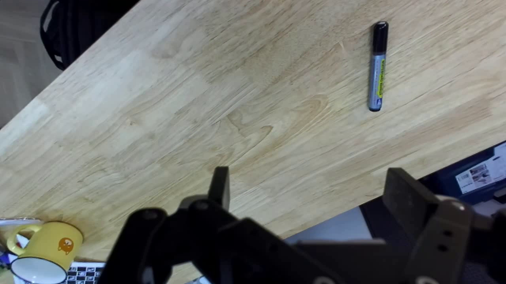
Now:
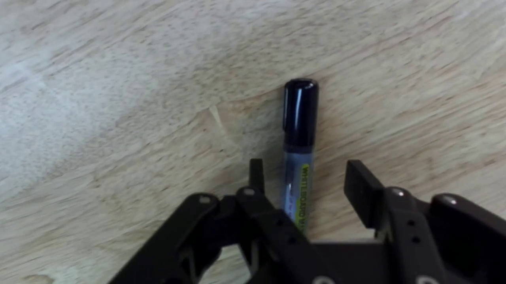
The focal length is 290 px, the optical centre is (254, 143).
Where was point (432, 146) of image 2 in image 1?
[441, 39]
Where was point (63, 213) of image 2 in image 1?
[277, 98]
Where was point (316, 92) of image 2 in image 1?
[387, 27]
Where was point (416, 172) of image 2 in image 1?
[433, 53]
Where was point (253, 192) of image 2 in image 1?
on the gripper
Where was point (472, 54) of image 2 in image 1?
out of view
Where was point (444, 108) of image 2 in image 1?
[447, 20]
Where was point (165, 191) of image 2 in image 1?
[319, 81]
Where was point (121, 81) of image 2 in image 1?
[302, 38]
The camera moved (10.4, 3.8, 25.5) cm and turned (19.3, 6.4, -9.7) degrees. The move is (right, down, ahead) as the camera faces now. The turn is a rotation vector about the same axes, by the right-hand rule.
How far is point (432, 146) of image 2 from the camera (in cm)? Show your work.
Same point in image 1: (441, 39)
Lens distortion: small
With the camera's turn undone = (441, 39) rotated by (-19.3, -6.4, 9.7) degrees = (397, 170)
Disparity in x = 397 - 432 = -35 px
Pixels from centre = 397 - 254 = 143 px
Depth = (focal length * move right - pixels from centre * move ahead) / disparity = (290 * 10.4 - 143 * 25.5) / (-35) = (3016 - 3646.5) / (-35) = -630.5 / (-35) = 18.0 cm
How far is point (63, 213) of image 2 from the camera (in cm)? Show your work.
Same point in image 1: (277, 98)
Lens distortion: small
With the camera's turn undone = (277, 98) rotated by (-19.3, -6.4, 9.7) degrees = (243, 198)
Disparity in x = 243 - 63 = 180 px
Pixels from centre = 243 - 254 = -11 px
Depth = (focal length * move right - pixels from centre * move ahead) / disparity = (290 * 10.4 - (-11) * 25.5) / 180 = (3016 - (-280.5)) / 180 = 3296.5 / 180 = 18.3 cm
